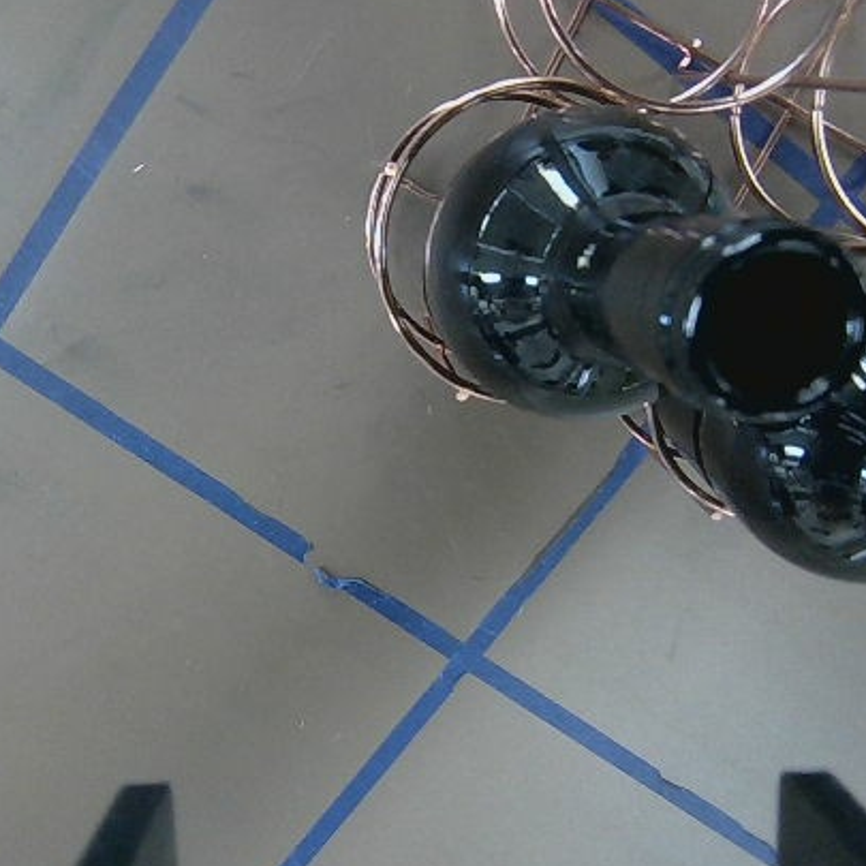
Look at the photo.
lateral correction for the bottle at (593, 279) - right
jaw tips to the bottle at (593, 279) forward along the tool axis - 80 millimeters
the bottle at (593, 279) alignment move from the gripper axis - right 34 millimeters / up 88 millimeters
